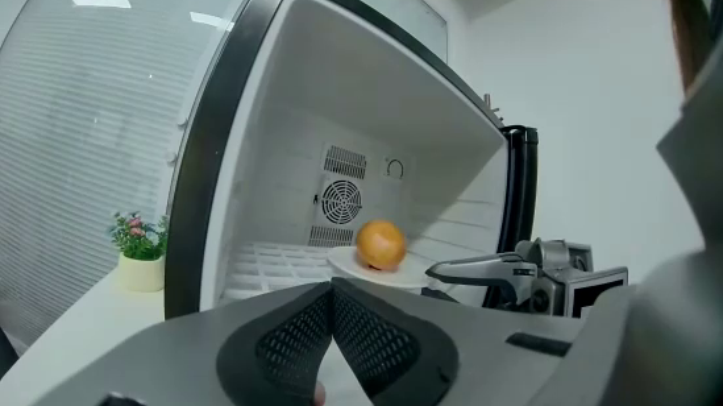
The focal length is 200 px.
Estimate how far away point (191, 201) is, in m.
0.09
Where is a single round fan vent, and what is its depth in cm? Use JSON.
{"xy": [340, 202], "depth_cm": 36.3}
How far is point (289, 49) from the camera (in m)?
0.17
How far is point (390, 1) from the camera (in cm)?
83.5
